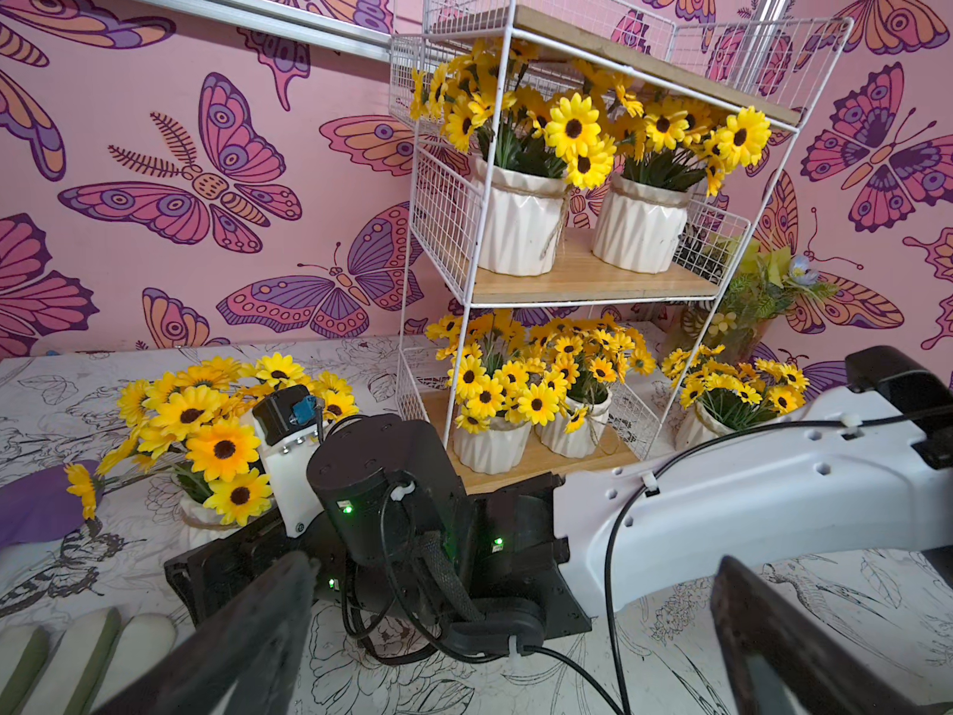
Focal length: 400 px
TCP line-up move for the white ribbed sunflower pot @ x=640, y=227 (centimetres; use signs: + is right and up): 13, 1
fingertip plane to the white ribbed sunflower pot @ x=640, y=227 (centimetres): 36
